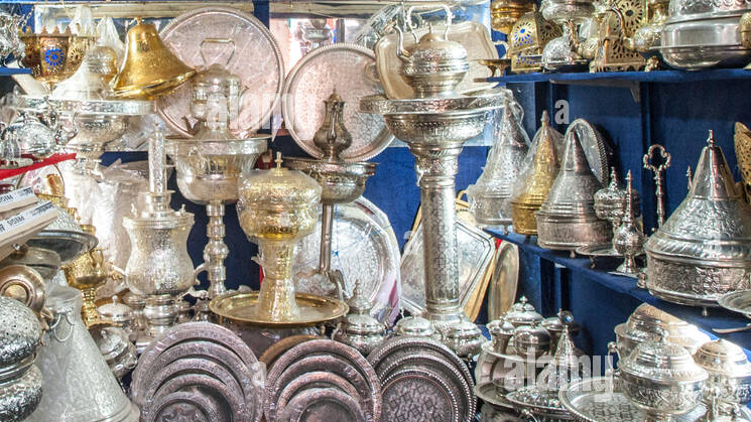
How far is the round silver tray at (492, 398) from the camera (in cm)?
302.0
